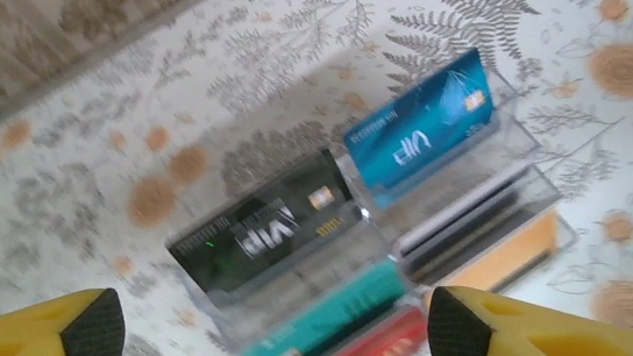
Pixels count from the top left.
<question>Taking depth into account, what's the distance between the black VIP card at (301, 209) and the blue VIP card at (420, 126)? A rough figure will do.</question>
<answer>77 mm</answer>
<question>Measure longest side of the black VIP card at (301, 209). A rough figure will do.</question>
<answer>92 mm</answer>
